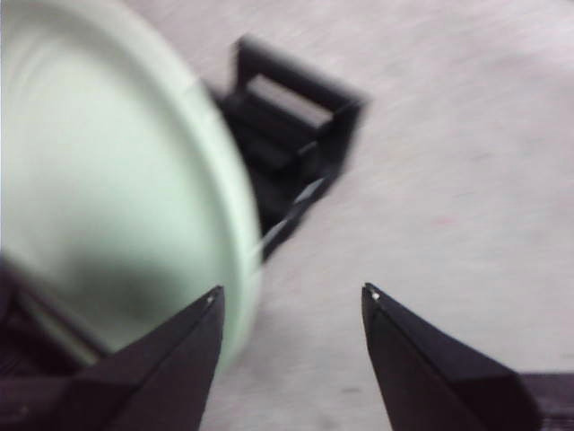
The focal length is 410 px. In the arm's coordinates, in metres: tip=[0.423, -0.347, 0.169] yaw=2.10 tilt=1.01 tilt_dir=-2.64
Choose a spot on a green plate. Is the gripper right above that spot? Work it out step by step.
Green plate: at (108, 180)
Spot straight below the gripper: (285, 411)
Offset right in the image ≈ -0.090 m
Offset up in the image ≈ 0.078 m
Image right, in the arm's axes = (cos(yaw), sin(yaw)) = (cos(2.10), sin(2.10)) = (-0.505, 0.863)
Image up, in the arm's axes = (-sin(yaw), cos(yaw)) = (-0.863, -0.505)
Move = offset right · image right + offset up · image up = -0.090 · (-0.505, 0.863) + 0.078 · (-0.863, -0.505) = (-0.022, -0.117) m
Target = tip + move = (0.423, -0.347) + (-0.022, -0.117) = (0.401, -0.464) m
Distance to move = √((-0.022)² + (-0.117)²) = 0.119 m
Lined up (within 0.02 m)? 0.119 ≥ 0.02, so no
